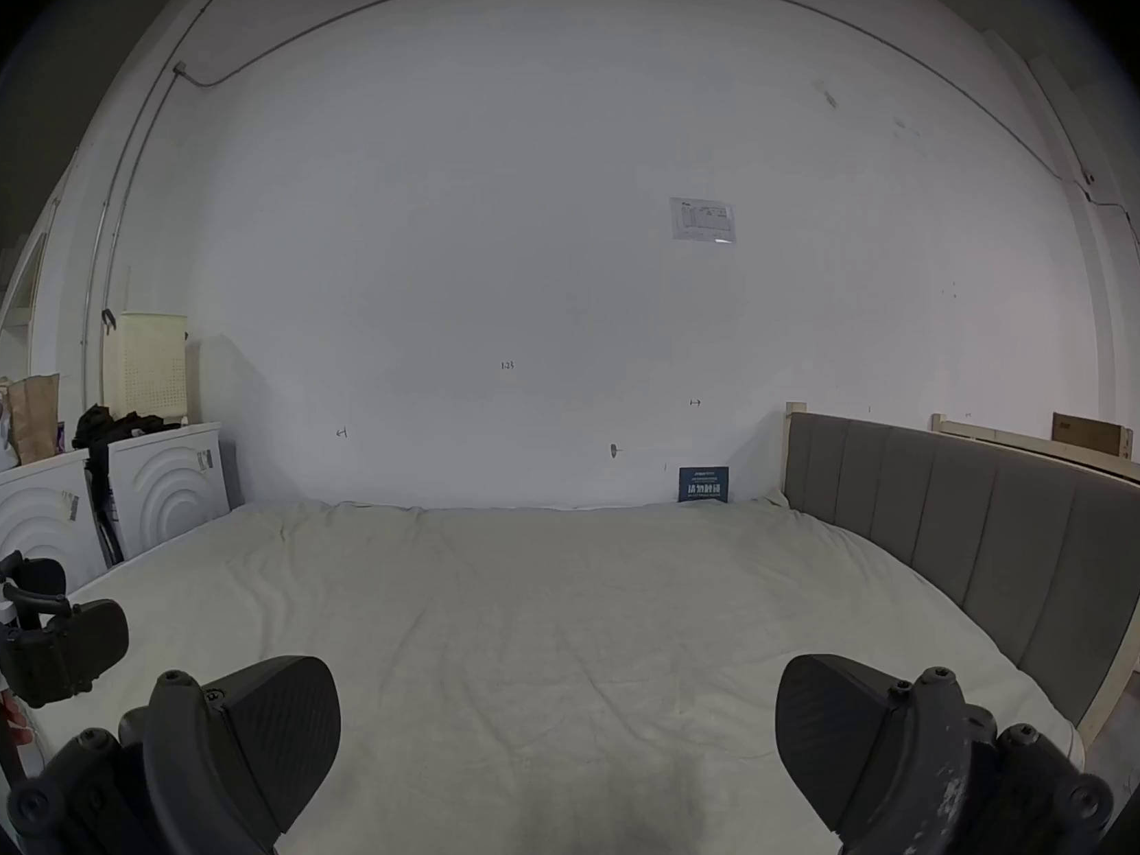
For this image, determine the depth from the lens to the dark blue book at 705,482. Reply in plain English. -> Seen from the camera, the dark blue book at 705,482 lies at a depth of 49.6 in.
